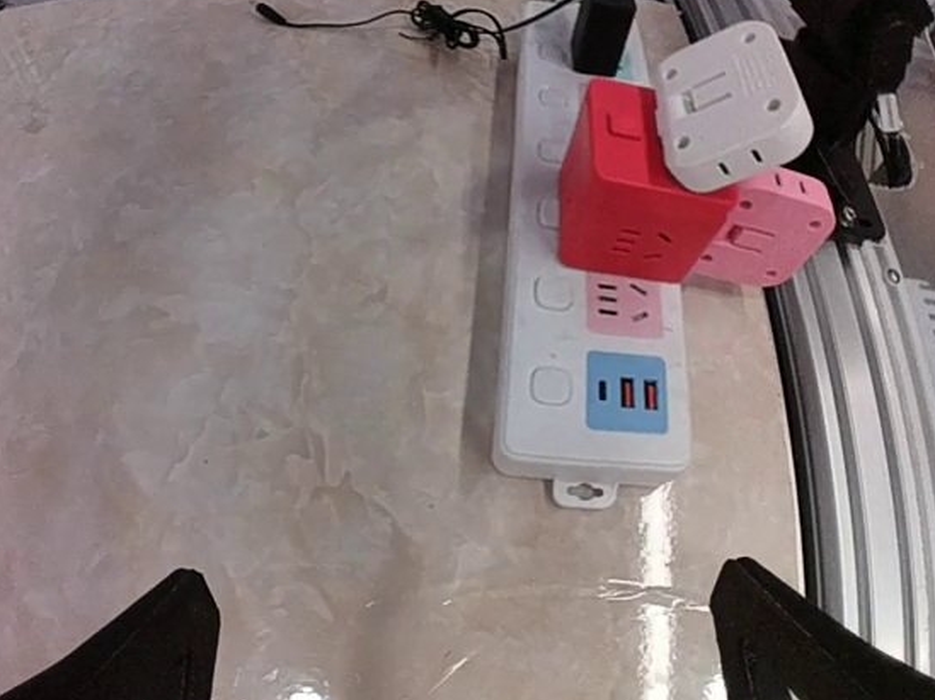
> Before grasping, in my camera's picture, do I need to go up or down to point straight at the pink block @ (780, 220)?
(a) up
(b) down
(a) up
> How much should the end effector move right or left, up or down, and forward or back to get to the black adapter @ (607, 14)?
(a) 0.08 meters to the right; 0.10 meters down; 0.27 meters forward
(b) 0.08 meters to the right; 0.10 meters up; 0.27 meters forward
(c) 0.08 meters to the left; 0.10 meters down; 0.27 meters forward
(d) 0.08 meters to the left; 0.10 meters up; 0.27 meters forward
(b) 0.08 meters to the right; 0.10 meters up; 0.27 meters forward
> Along the approach axis, how far is the pink block @ (780, 220) ahead of the jaws?
(a) 0.43 meters
(b) 0.26 meters
(c) 0.16 meters
(d) 0.72 meters
(c) 0.16 meters
> Would you say the pink block @ (780, 220) is left or right of the gripper?
(a) right
(b) left
(a) right
